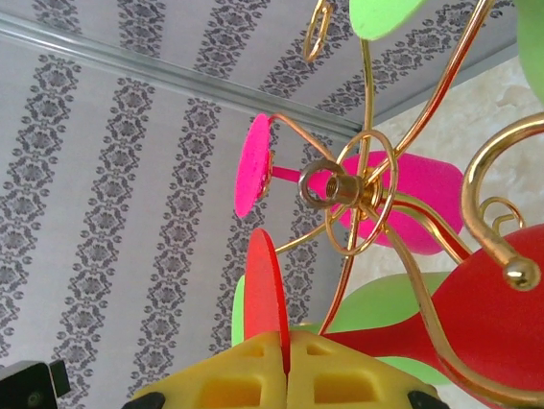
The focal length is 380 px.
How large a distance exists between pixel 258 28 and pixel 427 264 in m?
0.445

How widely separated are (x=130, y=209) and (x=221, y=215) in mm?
175

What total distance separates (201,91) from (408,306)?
25.50 inches

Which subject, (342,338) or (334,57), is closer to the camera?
(342,338)

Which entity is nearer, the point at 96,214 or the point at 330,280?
the point at 96,214

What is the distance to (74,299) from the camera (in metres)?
0.673

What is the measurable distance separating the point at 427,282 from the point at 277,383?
0.222 meters

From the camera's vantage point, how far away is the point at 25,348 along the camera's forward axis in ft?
2.102

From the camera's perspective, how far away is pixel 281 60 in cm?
67.0

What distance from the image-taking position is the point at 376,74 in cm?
65.9

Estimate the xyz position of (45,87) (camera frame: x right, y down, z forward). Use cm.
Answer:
(-40.9, -21.1, 68.8)

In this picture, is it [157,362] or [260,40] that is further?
[157,362]

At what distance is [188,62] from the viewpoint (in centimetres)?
72.7

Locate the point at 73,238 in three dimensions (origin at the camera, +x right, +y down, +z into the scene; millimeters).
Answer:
(-356, 61, 681)

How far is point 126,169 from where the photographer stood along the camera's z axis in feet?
2.373

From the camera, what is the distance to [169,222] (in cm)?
74.1

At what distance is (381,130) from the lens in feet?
2.458
